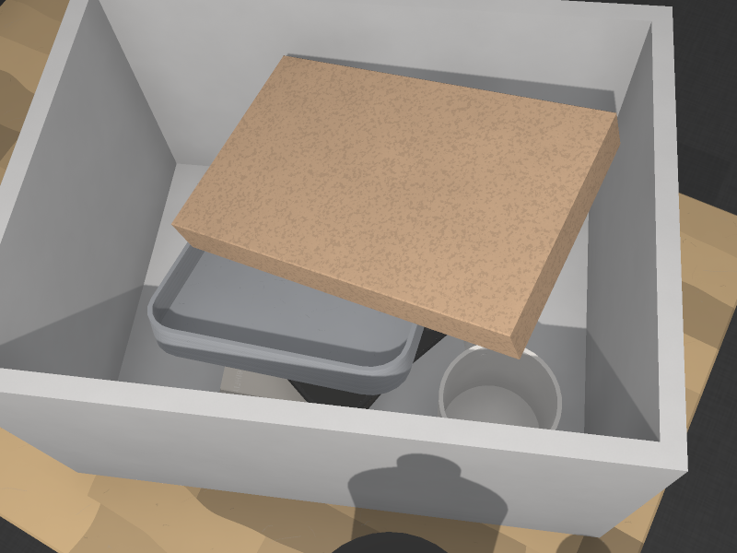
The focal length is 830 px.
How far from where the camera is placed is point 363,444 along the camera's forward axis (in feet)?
1.450

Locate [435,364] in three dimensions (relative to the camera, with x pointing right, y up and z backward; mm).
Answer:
(54, -71, -664)

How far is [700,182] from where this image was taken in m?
1.441

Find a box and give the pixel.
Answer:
(406, 195)

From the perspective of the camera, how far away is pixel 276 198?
1.692 feet

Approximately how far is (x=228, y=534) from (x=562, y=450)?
307 mm

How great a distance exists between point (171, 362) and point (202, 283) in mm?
132

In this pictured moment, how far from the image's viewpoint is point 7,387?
0.443 meters

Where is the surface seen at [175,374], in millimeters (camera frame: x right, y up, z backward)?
(-157, -80, -672)

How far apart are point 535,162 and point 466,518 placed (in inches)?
10.95

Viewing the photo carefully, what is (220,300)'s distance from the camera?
55.9cm

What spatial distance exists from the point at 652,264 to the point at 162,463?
1.127ft

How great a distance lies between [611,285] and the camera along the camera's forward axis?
58.0 cm

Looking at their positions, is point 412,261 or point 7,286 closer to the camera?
point 412,261

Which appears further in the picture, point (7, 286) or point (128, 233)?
point (128, 233)

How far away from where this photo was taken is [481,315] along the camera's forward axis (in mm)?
427

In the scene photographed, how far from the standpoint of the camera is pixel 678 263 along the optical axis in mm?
453

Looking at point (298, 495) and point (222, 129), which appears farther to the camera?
point (222, 129)
